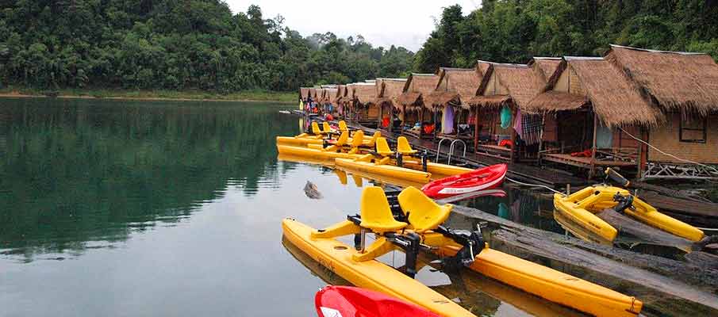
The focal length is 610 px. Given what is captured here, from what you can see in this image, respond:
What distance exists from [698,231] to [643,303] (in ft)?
12.2

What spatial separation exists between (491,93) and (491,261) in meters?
13.3

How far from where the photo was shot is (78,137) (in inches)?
1094

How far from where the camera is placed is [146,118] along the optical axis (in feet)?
136

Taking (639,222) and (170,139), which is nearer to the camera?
(639,222)

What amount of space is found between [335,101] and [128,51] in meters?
38.7

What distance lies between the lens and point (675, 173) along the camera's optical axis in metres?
15.6

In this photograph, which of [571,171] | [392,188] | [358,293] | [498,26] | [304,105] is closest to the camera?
[358,293]

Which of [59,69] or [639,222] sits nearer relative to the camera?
[639,222]

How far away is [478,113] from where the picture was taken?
69.0ft

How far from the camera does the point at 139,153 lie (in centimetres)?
2319

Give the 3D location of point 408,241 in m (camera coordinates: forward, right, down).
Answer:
(7.70, 0.62, 1.05)

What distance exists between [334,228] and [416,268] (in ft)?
4.53

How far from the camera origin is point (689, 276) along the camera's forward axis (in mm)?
8031

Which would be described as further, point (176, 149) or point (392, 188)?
point (176, 149)

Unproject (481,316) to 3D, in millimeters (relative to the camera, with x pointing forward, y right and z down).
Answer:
(7312, 1482, 1907)

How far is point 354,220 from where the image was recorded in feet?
28.6

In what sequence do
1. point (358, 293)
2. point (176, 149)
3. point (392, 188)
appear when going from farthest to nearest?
point (176, 149), point (392, 188), point (358, 293)

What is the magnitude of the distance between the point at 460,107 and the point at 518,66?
4.16 meters

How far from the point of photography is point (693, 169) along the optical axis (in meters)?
15.8

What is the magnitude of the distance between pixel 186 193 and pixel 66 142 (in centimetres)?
1324

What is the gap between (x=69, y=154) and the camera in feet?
72.8

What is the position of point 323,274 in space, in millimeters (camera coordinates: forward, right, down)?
(8883, -523, 1701)
